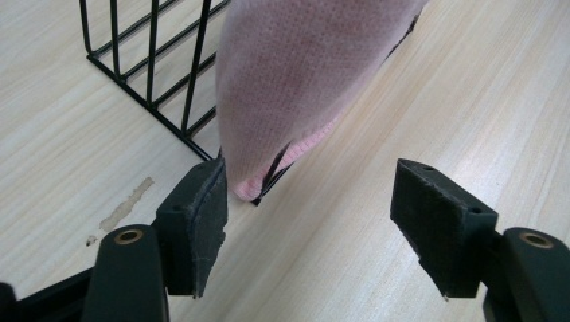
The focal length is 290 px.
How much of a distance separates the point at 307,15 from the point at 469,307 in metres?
0.19

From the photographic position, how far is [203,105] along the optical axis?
203mm

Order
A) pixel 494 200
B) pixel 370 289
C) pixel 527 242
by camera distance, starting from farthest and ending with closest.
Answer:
pixel 494 200, pixel 370 289, pixel 527 242

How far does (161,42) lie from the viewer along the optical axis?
0.722 ft

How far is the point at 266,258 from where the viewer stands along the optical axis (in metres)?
0.17

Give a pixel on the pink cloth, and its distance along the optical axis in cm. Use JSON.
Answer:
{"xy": [296, 87], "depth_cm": 8.0}

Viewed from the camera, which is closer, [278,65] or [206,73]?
[278,65]

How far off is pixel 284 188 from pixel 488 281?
0.421 ft

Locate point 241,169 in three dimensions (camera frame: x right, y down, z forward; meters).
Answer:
(-0.016, 0.003, 0.109)

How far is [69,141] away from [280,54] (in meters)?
0.18

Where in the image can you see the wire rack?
(153,74)

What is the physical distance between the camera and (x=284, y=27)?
6.8cm

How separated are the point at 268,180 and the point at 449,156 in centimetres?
13.1

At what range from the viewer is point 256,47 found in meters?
0.07

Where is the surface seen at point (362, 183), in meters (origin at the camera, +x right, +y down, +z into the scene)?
(0.051, 0.014, 0.192)

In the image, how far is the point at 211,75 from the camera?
0.694 feet

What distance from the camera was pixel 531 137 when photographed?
0.21 m

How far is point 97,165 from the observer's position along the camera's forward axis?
183 mm

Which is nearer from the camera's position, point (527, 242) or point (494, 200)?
point (527, 242)
